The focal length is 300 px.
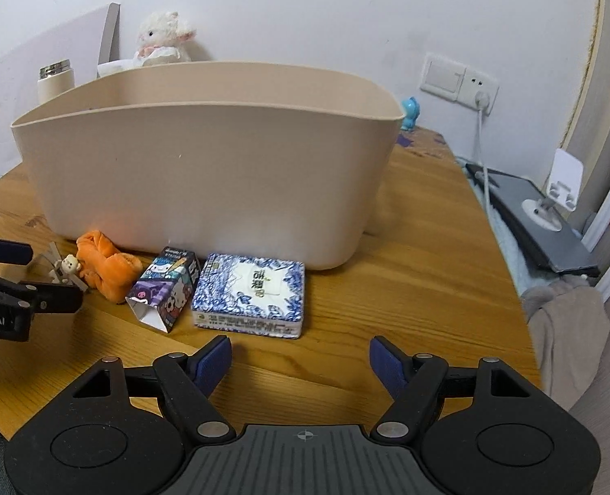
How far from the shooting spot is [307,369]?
16.0 cm

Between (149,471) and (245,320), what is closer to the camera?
(149,471)

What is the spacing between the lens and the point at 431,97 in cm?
56.7

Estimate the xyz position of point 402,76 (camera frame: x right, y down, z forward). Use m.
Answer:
(0.207, -0.372, 0.554)

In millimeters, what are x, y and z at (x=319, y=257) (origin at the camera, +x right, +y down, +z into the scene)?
(9, 7, 201)

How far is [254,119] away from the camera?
13.4 cm

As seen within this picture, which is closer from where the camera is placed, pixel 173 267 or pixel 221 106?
pixel 221 106

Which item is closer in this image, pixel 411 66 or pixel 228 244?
pixel 228 244

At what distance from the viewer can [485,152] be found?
0.606 m

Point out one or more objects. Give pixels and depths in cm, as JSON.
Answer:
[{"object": "wall", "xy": [307, 22], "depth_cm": 51.8}]

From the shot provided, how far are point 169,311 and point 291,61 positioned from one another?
0.617 metres

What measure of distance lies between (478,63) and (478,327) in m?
0.594

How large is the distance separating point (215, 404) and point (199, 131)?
0.456 feet

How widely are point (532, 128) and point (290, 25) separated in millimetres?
595

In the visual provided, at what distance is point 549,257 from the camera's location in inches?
14.58

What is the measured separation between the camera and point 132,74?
0.272 metres

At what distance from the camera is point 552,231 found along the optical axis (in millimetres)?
427

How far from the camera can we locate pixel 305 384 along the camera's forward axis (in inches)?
6.01
